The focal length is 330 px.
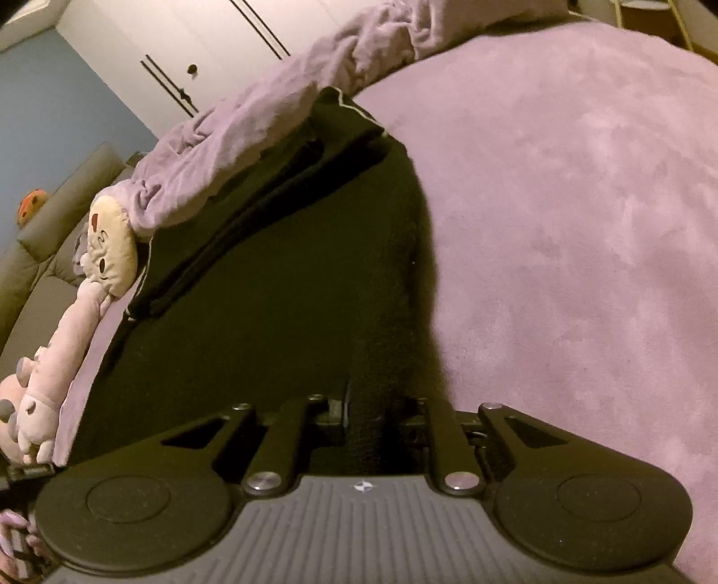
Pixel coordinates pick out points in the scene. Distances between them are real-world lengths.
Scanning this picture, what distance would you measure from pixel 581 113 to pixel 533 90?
84 mm

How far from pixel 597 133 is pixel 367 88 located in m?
0.490

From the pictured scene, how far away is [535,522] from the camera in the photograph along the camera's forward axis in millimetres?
41

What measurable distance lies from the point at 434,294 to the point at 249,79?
7.658ft

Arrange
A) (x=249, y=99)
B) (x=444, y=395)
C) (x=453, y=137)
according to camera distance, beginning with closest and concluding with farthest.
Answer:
(x=444, y=395) → (x=453, y=137) → (x=249, y=99)

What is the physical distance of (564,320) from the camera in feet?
0.414

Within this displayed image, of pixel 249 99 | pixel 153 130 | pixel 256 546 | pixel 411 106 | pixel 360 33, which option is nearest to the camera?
pixel 256 546

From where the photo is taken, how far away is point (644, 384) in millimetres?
89

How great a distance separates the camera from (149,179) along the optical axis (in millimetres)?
741

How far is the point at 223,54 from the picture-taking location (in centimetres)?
161.9

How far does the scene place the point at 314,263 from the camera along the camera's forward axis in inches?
9.32

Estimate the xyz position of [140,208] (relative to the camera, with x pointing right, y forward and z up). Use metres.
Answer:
(-0.550, 0.675, 0.237)

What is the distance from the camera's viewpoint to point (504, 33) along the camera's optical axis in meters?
0.376

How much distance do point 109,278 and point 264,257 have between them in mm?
745

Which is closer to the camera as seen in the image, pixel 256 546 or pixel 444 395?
pixel 256 546

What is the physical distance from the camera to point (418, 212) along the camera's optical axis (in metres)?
0.236

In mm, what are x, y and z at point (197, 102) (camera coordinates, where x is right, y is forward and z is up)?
(-1190, 1882, 1450)

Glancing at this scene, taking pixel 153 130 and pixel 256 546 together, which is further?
pixel 153 130

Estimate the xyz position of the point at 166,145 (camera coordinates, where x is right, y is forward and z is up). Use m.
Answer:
(-0.725, 0.984, 0.584)

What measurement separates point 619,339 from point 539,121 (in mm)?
203

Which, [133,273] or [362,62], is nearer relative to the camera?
[362,62]

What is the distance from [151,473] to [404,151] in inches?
11.63

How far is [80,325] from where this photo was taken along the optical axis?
2.377 feet
